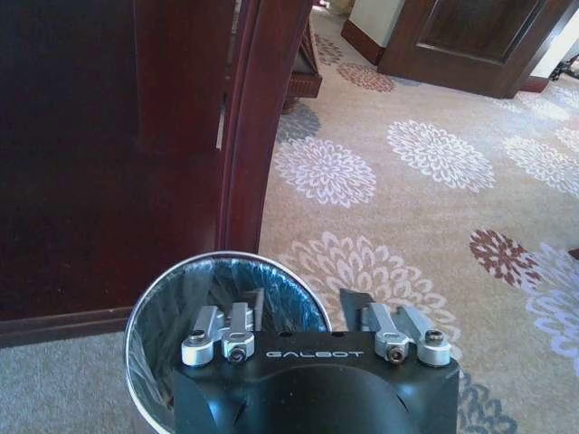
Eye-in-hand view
<question>Please report the distance between the lens and the spot at column 115, row 285. (Unit: centimetres) Digits only.</question>
<answer>57.6</answer>
<question>Tell me which of the round dark trash bin at pixel column 152, row 299 and the spot at column 431, row 129 is more distant from the lens.</question>
<answer>spot at column 431, row 129</answer>
<question>What is the distance between the camera and the spot at column 410, row 127 in centimetres? Digits only.</question>
<answer>142.1</answer>
<question>Hey, which is nearer the camera, the spot at column 564, row 144 or the spot at column 377, row 292?</question>
<answer>spot at column 377, row 292</answer>
<question>Is the spot at column 242, row 246 further away from the camera than the spot at column 403, row 297?</question>
<answer>No.</answer>
<question>How far is it from the spot at column 377, row 292 over to the round dark trash bin at pixel column 152, row 299 in centimetres? Digits only.</question>
<answer>53.6</answer>
<question>Not the pixel distance, the real one: how far is the spot at column 115, row 285 from the spot at column 564, row 144 in centimetres? Digits only.</question>
<answer>203.8</answer>
